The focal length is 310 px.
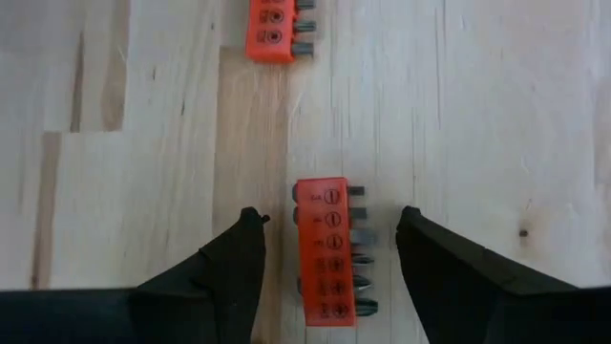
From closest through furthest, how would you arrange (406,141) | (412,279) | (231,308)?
(231,308) → (412,279) → (406,141)

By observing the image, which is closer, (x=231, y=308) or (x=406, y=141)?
(x=231, y=308)

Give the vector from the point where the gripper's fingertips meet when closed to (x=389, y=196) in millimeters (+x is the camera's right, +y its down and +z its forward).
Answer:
(19, -10, 1)

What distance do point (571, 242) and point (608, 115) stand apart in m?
0.045

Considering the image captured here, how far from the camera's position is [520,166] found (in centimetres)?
10.7

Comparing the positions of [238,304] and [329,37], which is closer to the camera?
[238,304]

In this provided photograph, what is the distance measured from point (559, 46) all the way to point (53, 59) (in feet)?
0.625

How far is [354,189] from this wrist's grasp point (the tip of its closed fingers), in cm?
1.5

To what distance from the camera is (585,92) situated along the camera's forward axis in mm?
106

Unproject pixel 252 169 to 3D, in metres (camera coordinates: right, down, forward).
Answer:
(-0.019, -0.001, 0.114)

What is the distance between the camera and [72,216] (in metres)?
0.120

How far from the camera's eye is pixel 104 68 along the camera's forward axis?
12.1cm

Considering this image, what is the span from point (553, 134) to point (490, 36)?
41 millimetres

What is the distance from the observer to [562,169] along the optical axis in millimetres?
105

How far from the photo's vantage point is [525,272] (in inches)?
2.51

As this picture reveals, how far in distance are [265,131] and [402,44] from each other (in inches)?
2.34

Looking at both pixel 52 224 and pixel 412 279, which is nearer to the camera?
pixel 412 279

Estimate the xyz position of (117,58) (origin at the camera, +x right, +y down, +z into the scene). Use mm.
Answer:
(-74, -45, 120)

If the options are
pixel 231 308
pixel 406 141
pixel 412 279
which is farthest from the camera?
pixel 406 141

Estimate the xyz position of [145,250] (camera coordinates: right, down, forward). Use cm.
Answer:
(-6.0, 2.9, 11.6)

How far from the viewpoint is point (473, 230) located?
107mm

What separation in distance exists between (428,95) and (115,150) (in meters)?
0.119

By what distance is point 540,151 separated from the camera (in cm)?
10.6

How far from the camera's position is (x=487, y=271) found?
0.064m

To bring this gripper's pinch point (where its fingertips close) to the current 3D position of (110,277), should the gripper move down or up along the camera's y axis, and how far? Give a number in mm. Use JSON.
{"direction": "down", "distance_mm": 21}

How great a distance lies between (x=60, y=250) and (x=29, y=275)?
1.6cm

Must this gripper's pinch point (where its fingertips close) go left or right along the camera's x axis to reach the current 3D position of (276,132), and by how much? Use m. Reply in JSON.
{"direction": "left", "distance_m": 0.021}
